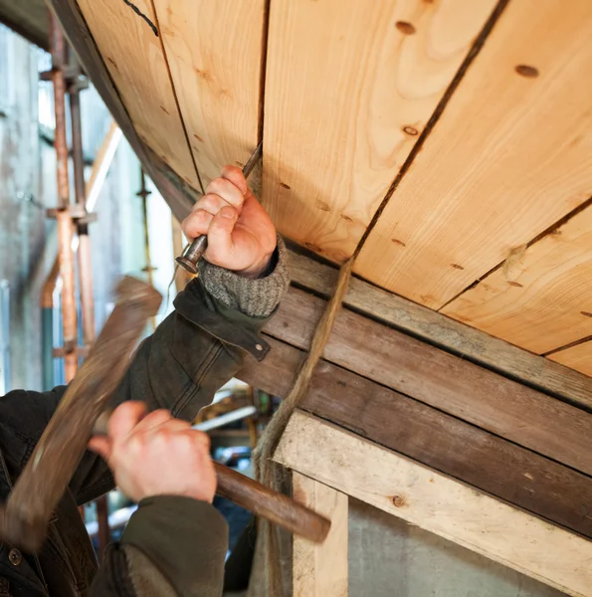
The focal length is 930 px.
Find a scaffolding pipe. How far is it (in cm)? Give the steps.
Location: (84, 267)
Endpoints: (72, 56), (103, 553)
Size in pixels = sqrt((103 - 72)^2 + (553 - 56)^2) = 498 px
Real size ≈ 188.0 cm
Distance from the camera = focal length * real size / size in pixels = 930 * 188.0 / 498 = 351.1 cm
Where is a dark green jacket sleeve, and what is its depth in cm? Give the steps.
Location: (179, 368)
Endpoints: (72, 490), (231, 308)
Size in pixels = sqrt((231 - 72)^2 + (490 - 308)^2) = 242 px
Real size ≈ 35.0 cm
Distance from the camera = focal length * real size / size in pixels = 930 * 35.0 / 242 = 134.5 cm
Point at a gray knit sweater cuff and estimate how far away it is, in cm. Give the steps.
Location: (247, 287)
Endpoints: (205, 288), (289, 284)
Size in pixels = sqrt((289 - 205)^2 + (288 - 284)^2) = 84 px
Real size ≈ 11.3 cm
Distance from the camera = focal length * real size / size in pixels = 930 * 11.3 / 84 = 125.1 cm
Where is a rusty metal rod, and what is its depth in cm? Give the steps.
Location: (64, 202)
Endpoints: (52, 14), (70, 378)
Size in pixels = sqrt((70 - 52)^2 + (378 - 14)^2) = 364 px
Real size ≈ 130.0 cm
Distance from the camera = focal length * real size / size in pixels = 930 * 130.0 / 364 = 332.1 cm
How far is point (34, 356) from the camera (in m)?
3.75
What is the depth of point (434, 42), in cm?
83.7
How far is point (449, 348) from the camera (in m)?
1.39
